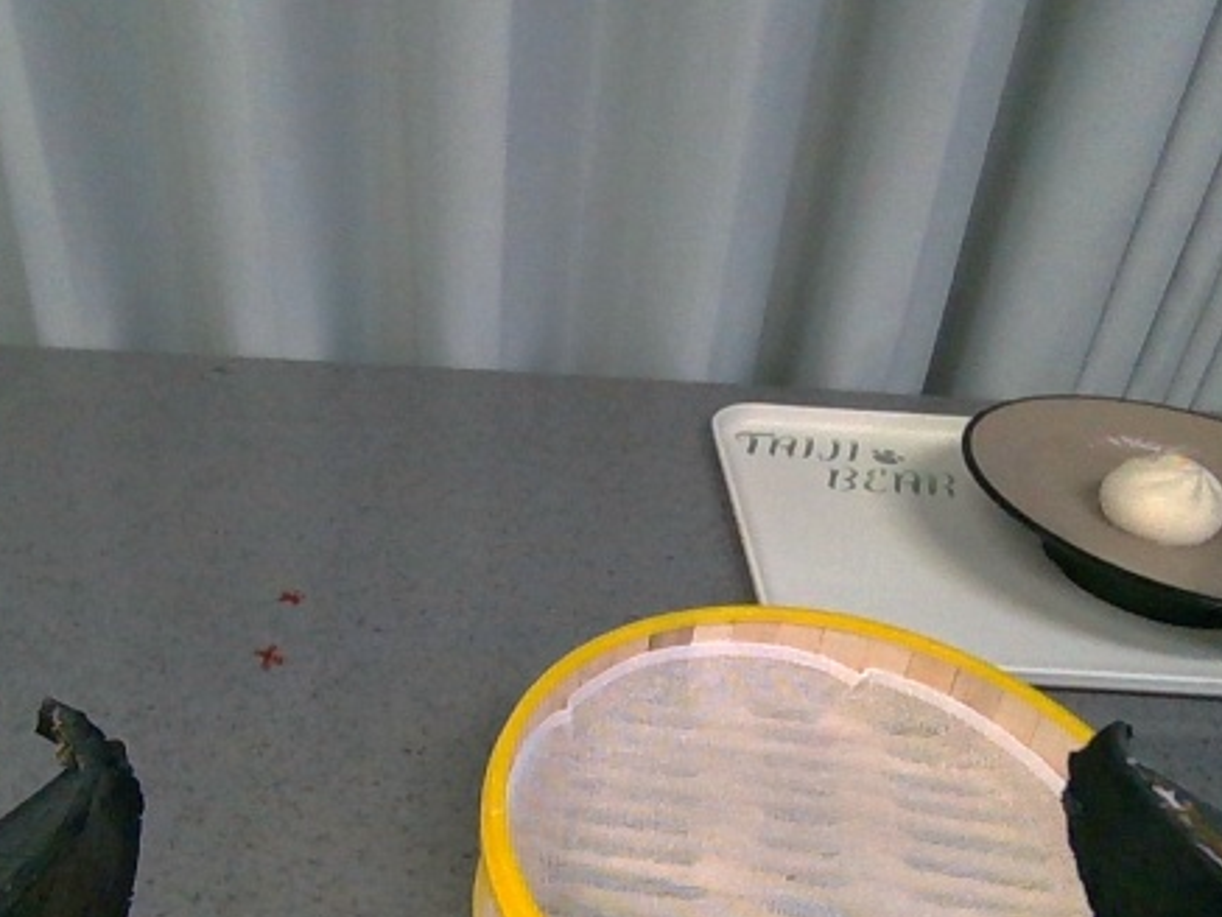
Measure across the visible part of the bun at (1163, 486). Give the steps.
Physical size ≈ 4.8 cm
Edge pixels: (1163, 454), (1163, 543)
Size in pixels = 543 - 454 = 89 px
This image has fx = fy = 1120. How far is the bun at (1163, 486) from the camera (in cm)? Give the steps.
Depth = focal length · physical size / size in pixels = 1120 · 4.8 / 89 = 60.4 cm
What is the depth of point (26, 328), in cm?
80.5
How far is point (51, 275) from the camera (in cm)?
75.7
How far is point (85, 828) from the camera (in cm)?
8.4
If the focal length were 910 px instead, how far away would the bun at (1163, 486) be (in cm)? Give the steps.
Depth = focal length · physical size / size in pixels = 910 · 4.8 / 89 = 49.1 cm
